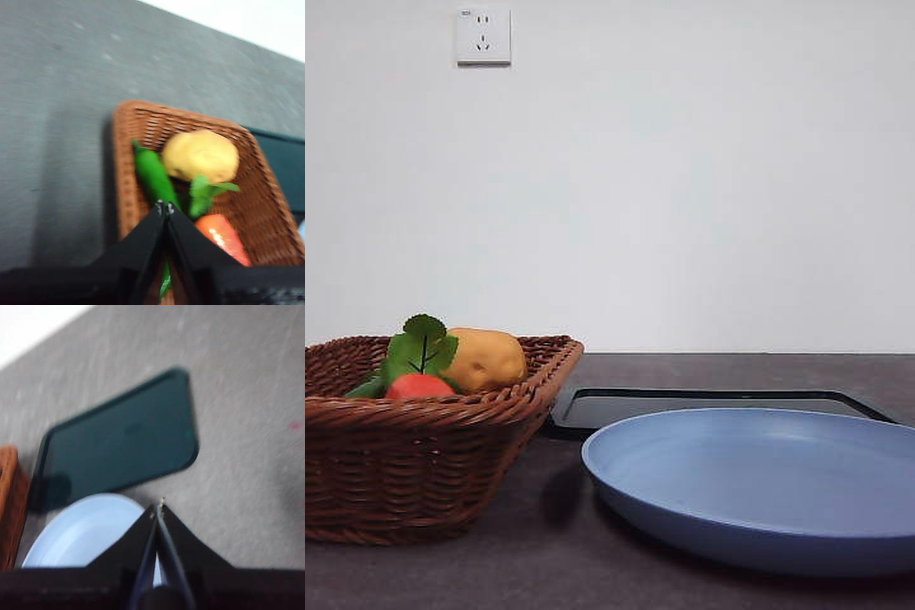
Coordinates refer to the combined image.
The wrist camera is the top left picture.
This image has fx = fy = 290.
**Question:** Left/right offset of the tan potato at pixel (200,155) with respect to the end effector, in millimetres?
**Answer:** right by 38 millimetres

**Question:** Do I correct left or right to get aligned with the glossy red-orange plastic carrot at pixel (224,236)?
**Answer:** right

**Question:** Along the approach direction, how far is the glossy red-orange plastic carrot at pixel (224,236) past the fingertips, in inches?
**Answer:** about 5 inches

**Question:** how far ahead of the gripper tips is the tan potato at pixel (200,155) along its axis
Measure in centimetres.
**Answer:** about 17 centimetres

